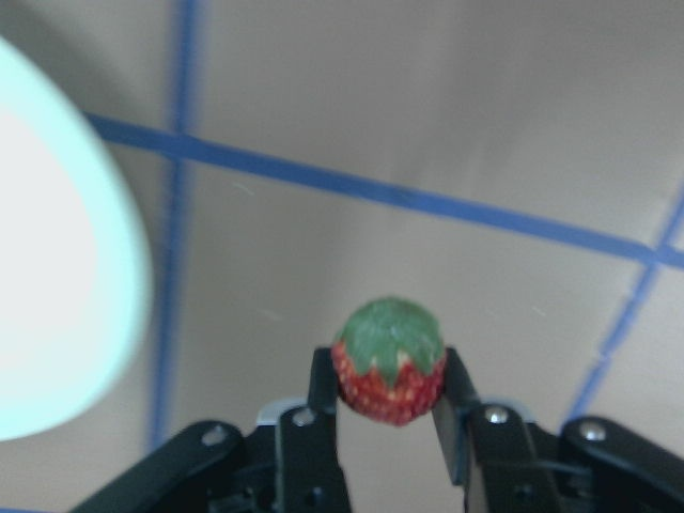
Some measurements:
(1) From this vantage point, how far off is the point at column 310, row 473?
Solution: From where the picture was taken, the point at column 310, row 473 is about 8.4 centimeters away.
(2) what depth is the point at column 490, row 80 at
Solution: The distance from the camera to the point at column 490, row 80 is 20.2 centimeters.
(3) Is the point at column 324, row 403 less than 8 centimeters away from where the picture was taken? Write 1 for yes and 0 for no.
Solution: 0
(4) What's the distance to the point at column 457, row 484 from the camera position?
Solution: The distance from the camera to the point at column 457, row 484 comes out to 11.8 centimeters.
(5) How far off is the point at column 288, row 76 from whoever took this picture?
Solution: Relative to the camera, the point at column 288, row 76 sits at a depth of 19.4 centimeters.
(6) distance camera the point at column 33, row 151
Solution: The estimated depth of the point at column 33, row 151 from the camera is 19.2 centimeters.
